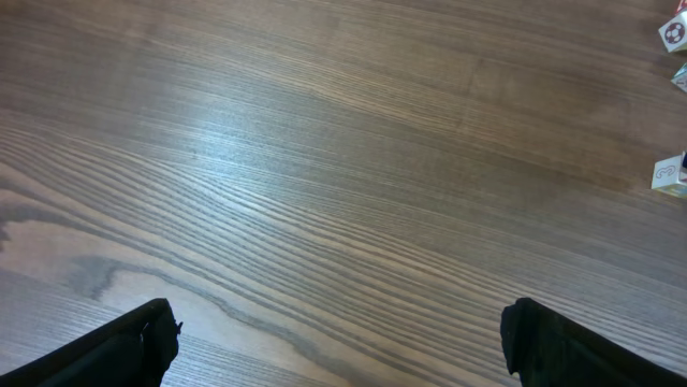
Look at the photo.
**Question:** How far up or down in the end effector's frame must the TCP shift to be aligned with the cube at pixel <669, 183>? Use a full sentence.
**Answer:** The TCP, moving up or down in the gripper's frame to center on the cube at pixel <669, 183>, needs to go 6.7 cm down.

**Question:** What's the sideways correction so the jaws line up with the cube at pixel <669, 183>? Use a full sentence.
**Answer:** Measured left/right from the fingertips, the cube at pixel <669, 183> sits 32.0 cm right.

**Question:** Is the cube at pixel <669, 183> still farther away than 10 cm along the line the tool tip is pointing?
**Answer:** Yes.

